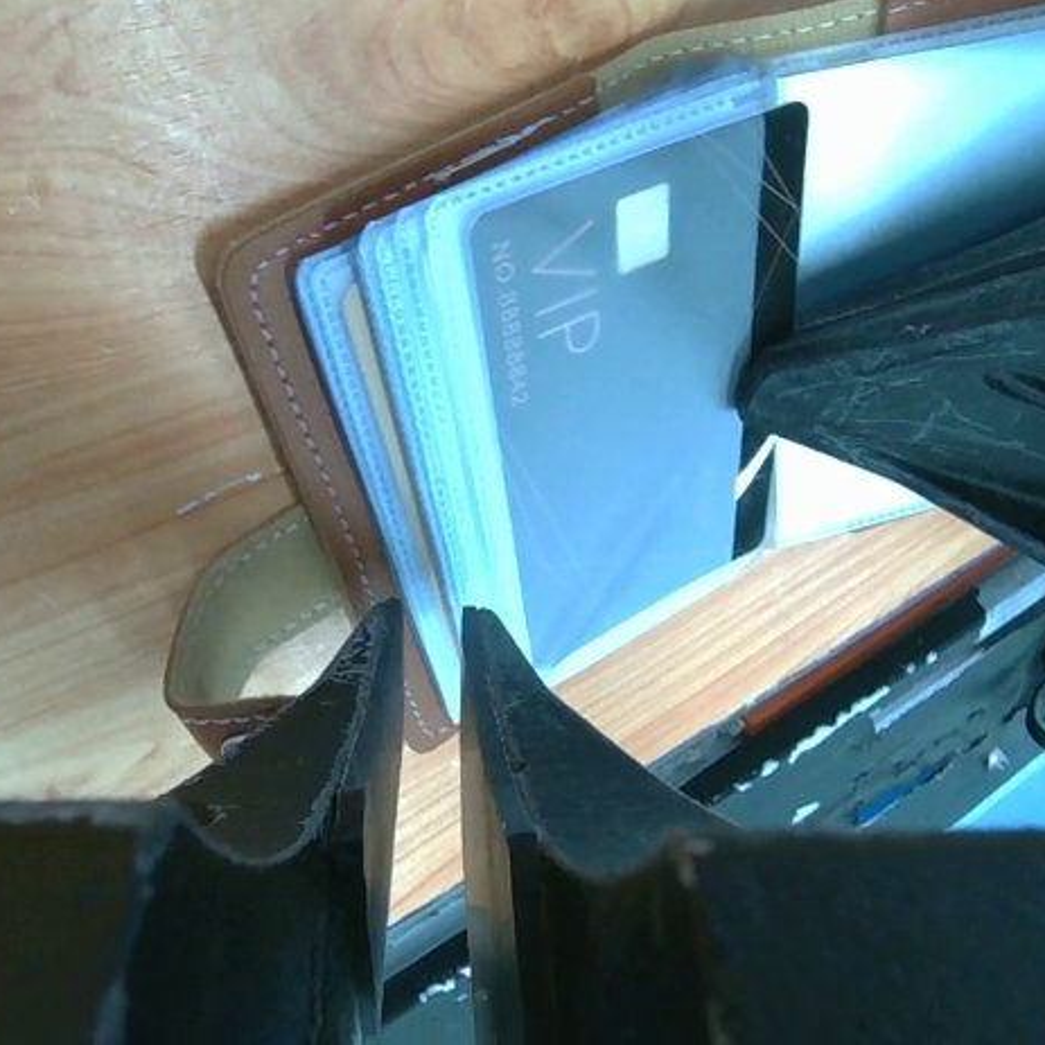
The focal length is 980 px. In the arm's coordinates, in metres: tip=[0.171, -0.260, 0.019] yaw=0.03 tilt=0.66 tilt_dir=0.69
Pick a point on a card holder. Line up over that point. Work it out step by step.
Card holder: pixel (305, 565)
Where the gripper would land: (388, 586)
Offset right in the image ≈ -0.015 m
Offset up in the image ≈ 0.010 m
Image right, in the arm's axes = (cos(yaw), sin(yaw)) = (cos(0.03), sin(0.03)) = (1.000, 0.030)
Image up, in the arm's axes = (-sin(yaw), cos(yaw)) = (-0.030, 1.000)
Move = offset right × image right + offset up × image up = -0.015 × (1.000, 0.030) + 0.010 × (-0.030, 1.000) = (-0.015, 0.010) m
New position = tip + move = (0.171, -0.260) + (-0.015, 0.010) = (0.156, -0.250) m
Length of the move = √((-0.015)² + 0.010²) = 0.018 m
Lined up to begin with (within 0.02 m)? 0.018 < 0.02, so yes
